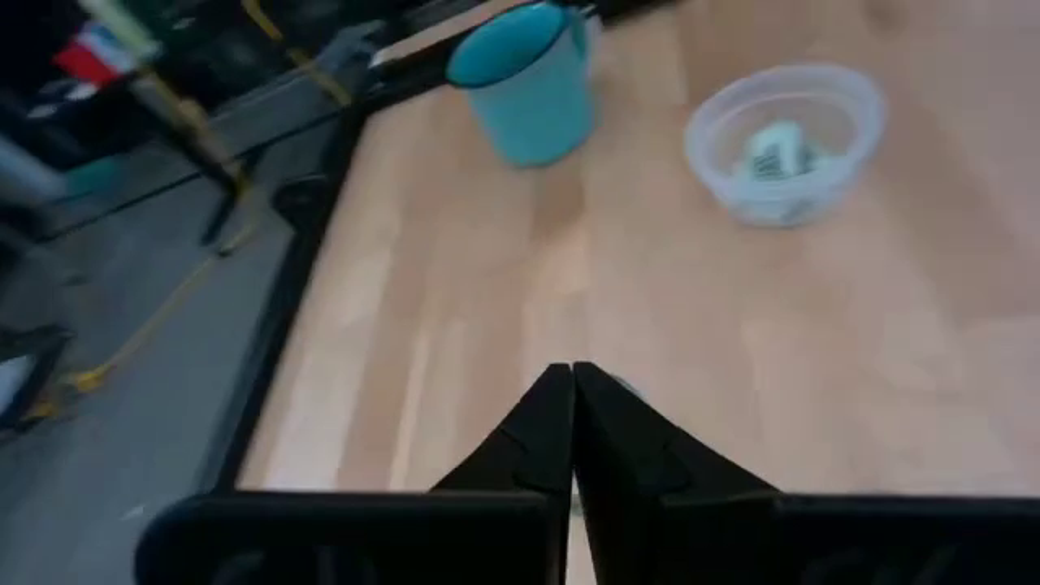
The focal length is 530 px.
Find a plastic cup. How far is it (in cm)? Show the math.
Position in the image: (821, 96)
Edge pixels: (747, 78), (839, 200)
Apparent size = sqrt((839 - 747)^2 + (200 - 78)^2) = 153 px
Physical size ≈ 9.9 cm
Depth = focal length * physical size / apparent size = 530 * 9.9 / 153 = 34.3 cm
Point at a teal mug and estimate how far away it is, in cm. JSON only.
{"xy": [525, 39], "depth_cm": 44.9}
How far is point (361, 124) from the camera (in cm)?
67.2
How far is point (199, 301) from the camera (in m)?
2.269
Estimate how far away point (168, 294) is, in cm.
242.7
